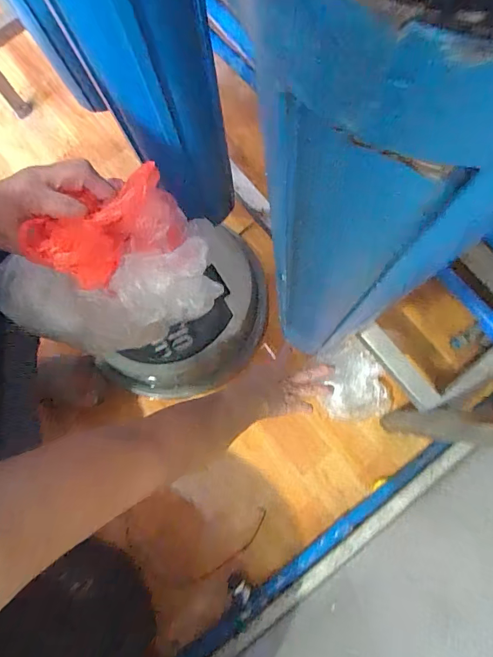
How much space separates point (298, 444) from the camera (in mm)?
851

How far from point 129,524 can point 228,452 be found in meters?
0.24

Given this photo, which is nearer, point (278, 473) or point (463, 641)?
point (463, 641)

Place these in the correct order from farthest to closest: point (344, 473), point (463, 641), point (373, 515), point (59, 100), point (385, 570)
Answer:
point (59, 100), point (344, 473), point (373, 515), point (385, 570), point (463, 641)

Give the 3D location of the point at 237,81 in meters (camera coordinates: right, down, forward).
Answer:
(-0.021, -0.577, 1.001)

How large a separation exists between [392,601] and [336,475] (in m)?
0.29

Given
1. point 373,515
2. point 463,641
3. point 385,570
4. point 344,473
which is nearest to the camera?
point 463,641

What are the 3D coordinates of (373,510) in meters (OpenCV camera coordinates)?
(0.229, 0.330, 0.744)

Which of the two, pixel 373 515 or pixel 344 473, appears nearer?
pixel 373 515

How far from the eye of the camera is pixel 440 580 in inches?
19.20

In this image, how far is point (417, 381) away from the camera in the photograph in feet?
2.11

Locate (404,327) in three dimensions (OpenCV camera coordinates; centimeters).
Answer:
(32.7, 0.0, 86.7)

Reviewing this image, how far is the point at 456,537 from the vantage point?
1.768 ft

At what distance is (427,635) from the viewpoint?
427mm

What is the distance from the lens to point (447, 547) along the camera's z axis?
0.54 meters

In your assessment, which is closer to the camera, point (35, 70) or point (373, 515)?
point (373, 515)

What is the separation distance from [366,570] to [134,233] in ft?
1.98

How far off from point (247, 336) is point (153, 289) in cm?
37.9

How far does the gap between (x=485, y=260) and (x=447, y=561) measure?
0.47 metres

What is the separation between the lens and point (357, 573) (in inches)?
26.01

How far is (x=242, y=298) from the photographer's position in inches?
30.61

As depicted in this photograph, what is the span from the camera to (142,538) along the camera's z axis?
810 mm

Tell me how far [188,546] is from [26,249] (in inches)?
26.64
